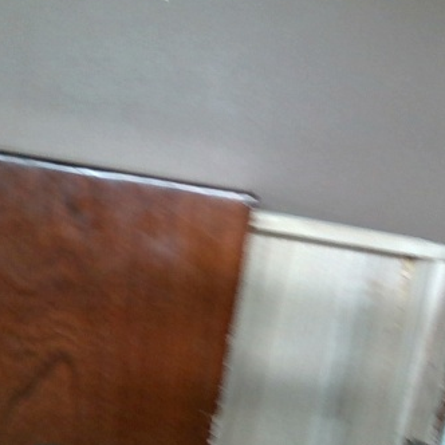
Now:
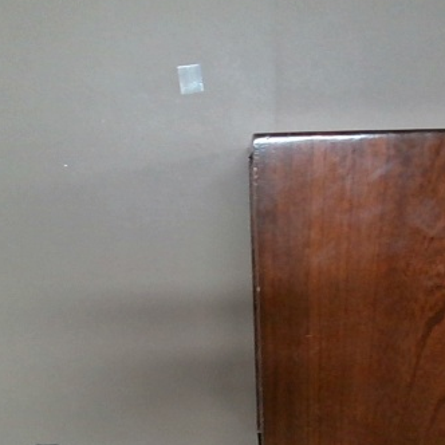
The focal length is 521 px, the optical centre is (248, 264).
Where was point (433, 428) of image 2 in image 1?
out of view
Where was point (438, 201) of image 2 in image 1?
[36, 248]
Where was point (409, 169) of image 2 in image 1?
[2, 201]
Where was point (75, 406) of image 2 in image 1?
out of view
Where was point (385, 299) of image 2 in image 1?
out of view
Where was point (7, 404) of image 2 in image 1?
out of view
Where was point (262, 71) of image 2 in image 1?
[5, 59]
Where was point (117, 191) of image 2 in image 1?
out of view
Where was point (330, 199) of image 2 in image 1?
out of view
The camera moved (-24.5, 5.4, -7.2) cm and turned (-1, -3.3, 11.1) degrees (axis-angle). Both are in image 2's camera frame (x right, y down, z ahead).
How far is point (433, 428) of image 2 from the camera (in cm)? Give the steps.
In image 1: out of view, so can't triangulate
Depth ≈ 41.1 cm
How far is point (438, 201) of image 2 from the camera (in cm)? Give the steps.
In image 1: (36, 248)
Lens distortion: small
Corrected for the turn = (36, 248) rotated by (1, 3.3, -11.1) degrees = (70, 277)
Disparity in x = 70 - 438 = -368 px
Pixels from centre = 70 - 248 = -178 px
Depth = (focal length × move right - pixels from centre × move ahead) / disparity = (521 × (-24.5) - (-178) × (-7.2)) / (-368) = (-12764.5 - 1281.6) / (-368) = -14046.1 / (-368) = 38.2 cm
